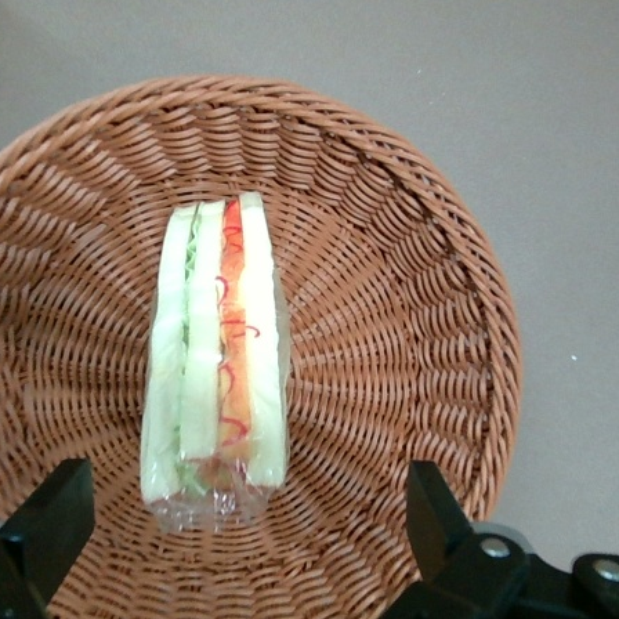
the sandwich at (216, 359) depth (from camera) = 20 centimetres
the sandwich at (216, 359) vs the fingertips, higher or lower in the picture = Higher
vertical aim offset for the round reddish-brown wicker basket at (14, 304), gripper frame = Up 3 centimetres
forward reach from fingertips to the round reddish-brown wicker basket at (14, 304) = 12 centimetres
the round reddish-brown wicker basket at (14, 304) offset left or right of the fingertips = Left 13 centimetres
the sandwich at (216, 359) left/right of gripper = Left
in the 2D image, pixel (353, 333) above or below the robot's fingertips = Above
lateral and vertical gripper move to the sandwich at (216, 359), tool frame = Left 2 centimetres and up 2 centimetres
